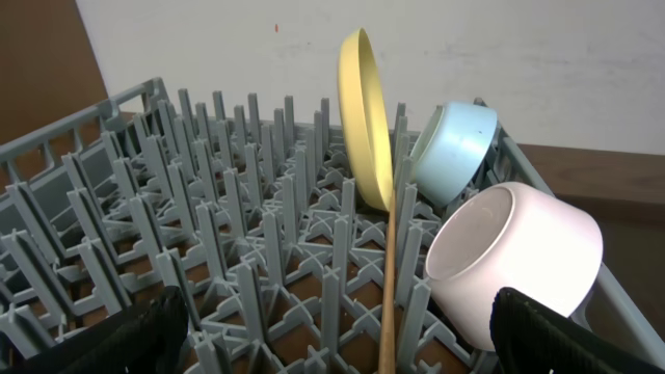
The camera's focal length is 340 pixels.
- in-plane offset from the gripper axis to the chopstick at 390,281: right: 4.5 cm, down: 11.5 cm
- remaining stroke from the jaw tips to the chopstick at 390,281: 14.0 cm
